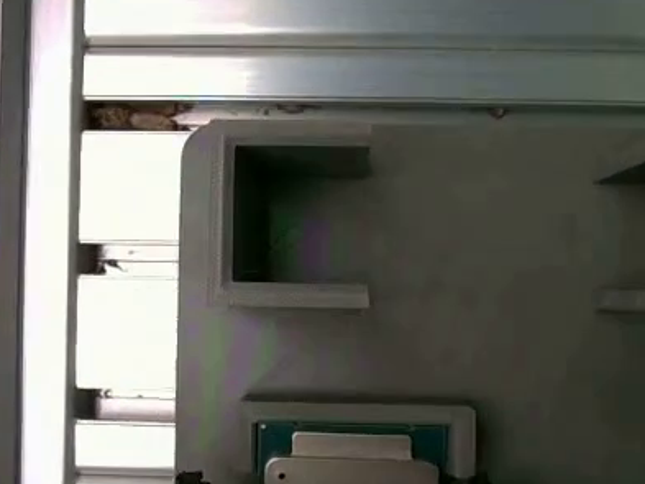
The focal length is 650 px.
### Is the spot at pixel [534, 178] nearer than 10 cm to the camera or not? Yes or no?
No

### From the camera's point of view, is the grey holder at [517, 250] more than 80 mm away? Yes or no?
Yes

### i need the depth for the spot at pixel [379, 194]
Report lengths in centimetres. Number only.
17.2

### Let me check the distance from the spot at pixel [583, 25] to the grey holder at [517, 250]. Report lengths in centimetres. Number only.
6.5

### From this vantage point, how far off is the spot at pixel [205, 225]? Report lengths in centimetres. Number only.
17.0

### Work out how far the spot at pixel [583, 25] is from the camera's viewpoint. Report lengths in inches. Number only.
7.1

